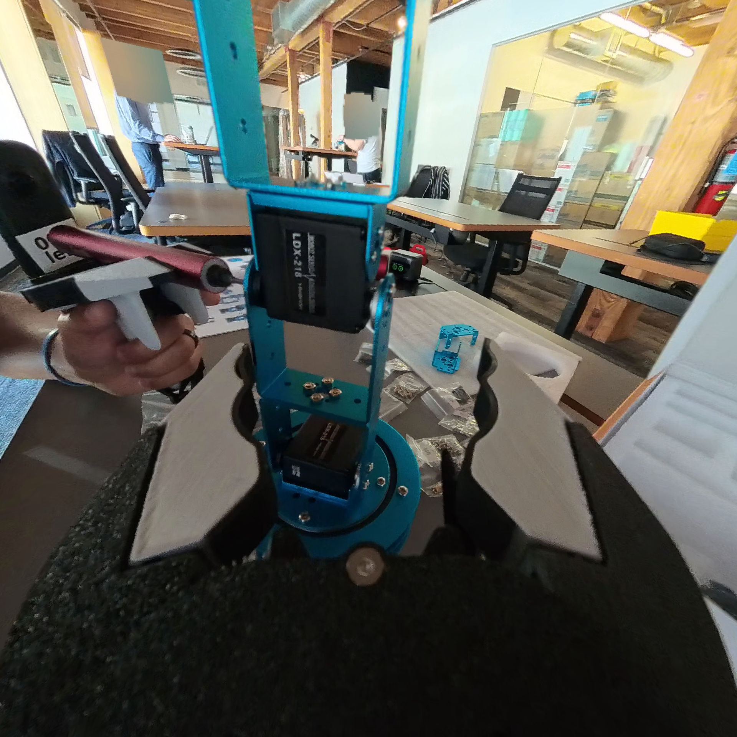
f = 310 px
depth of the spot at pixel 546,59 Answer: 376.7cm
depth of the printed sheet located at 223,315 Answer: 53.6cm
depth of the spot at pixel 434,247 Answer: 439.6cm
depth of the screwdriver located at 135,255 Answer: 19.0cm
depth of the spot at pixel 285,400 Answer: 14.8cm
depth of the spot at pixel 39,478 Answer: 26.1cm
Depth reading at the spot at pixel 526,632? Answer: 4.4cm
